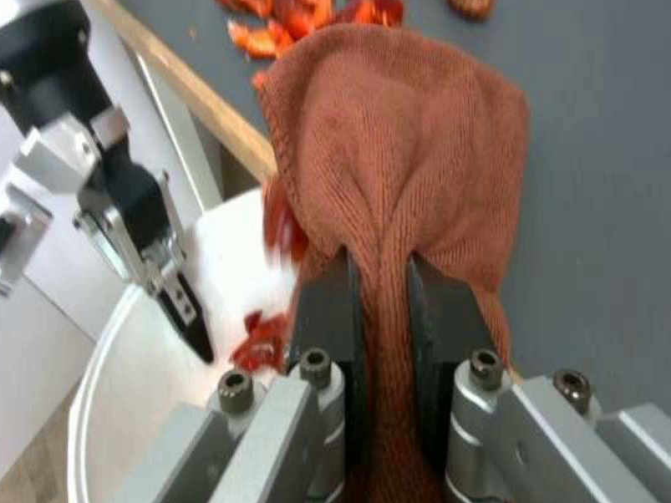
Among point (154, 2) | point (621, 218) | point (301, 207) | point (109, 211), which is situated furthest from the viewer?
point (154, 2)

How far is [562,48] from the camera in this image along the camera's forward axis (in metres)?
0.25

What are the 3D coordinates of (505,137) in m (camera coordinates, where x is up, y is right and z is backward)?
(0.037, 0.074, -0.176)

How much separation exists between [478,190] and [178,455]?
0.430 ft

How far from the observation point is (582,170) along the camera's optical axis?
0.21 metres

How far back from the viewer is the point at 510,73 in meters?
0.25

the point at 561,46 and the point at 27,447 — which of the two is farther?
the point at 27,447

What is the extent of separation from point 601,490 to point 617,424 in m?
0.02

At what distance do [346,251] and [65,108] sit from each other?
200 mm

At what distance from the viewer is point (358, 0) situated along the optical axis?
0.985ft

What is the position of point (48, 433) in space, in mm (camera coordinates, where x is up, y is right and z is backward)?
(-351, -738, -1050)

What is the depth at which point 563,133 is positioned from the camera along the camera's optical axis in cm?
22.1

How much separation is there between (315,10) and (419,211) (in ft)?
0.66

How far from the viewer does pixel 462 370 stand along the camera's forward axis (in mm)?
88

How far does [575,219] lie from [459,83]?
3.09 inches

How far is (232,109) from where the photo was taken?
0.28 metres

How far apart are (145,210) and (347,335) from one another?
20.9 cm

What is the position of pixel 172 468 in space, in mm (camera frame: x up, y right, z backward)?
(-27, -27, -67)

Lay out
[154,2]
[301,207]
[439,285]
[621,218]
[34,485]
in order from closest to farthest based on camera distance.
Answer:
[439,285]
[301,207]
[621,218]
[154,2]
[34,485]

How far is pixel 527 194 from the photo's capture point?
207 millimetres

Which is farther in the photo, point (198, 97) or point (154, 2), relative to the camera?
point (154, 2)

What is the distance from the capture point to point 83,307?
1059 mm

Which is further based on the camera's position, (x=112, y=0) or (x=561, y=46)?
(x=112, y=0)
